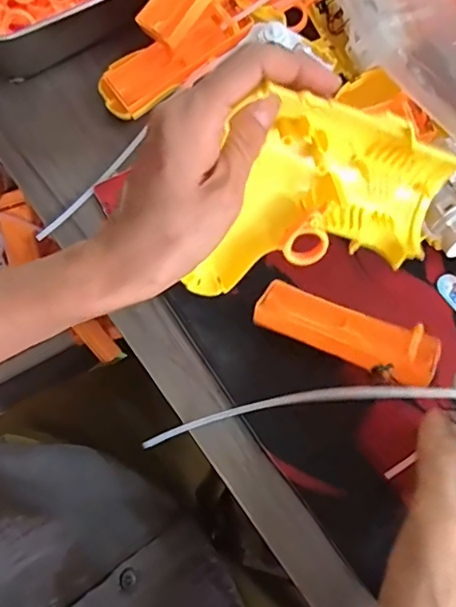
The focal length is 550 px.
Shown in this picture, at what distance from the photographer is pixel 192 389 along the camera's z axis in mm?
350

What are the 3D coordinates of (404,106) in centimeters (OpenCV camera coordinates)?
(11.7, -13.1, 37.2)

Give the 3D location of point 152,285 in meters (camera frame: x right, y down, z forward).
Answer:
(-0.035, -0.009, 0.258)

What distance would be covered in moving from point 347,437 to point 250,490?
67 millimetres

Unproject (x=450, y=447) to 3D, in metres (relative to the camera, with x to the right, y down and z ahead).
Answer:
(0.108, 0.070, 0.267)

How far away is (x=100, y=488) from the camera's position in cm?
36.1

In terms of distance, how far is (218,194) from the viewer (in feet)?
0.81

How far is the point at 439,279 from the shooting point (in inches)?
14.77

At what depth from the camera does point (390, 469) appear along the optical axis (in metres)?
0.33

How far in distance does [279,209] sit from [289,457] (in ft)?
0.49

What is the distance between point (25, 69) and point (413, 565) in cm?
40.8

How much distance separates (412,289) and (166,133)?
0.21 metres

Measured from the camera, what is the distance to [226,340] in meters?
0.36

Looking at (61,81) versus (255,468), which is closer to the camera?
(255,468)

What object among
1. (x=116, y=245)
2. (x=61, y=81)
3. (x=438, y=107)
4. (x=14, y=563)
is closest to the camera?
(x=116, y=245)

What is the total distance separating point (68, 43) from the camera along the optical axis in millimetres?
418

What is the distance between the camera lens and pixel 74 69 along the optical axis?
421 millimetres

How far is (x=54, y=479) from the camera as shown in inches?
13.48

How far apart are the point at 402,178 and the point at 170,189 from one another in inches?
5.37

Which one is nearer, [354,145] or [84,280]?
[84,280]

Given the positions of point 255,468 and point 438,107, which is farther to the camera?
point 438,107

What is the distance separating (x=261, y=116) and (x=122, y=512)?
259 mm

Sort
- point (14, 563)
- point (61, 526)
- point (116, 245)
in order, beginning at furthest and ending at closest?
point (61, 526), point (14, 563), point (116, 245)
